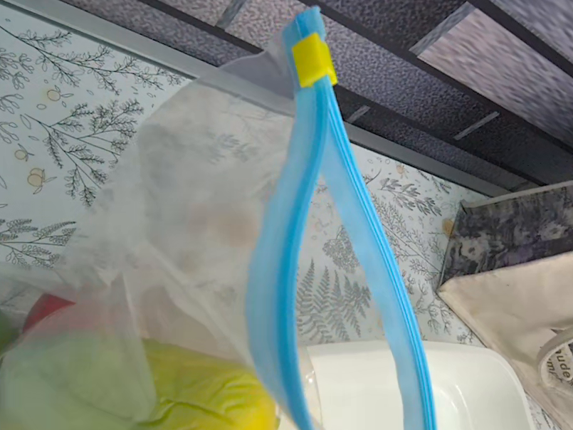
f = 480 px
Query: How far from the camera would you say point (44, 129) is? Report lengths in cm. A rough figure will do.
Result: 38 cm
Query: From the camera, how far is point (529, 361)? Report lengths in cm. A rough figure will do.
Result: 57 cm
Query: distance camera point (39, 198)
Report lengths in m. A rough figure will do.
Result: 0.37 m
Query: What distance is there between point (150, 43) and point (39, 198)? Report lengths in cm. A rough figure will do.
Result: 18 cm
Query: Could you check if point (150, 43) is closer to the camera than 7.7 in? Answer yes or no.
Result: No
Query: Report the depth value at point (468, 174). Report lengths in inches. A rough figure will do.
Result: 28 in
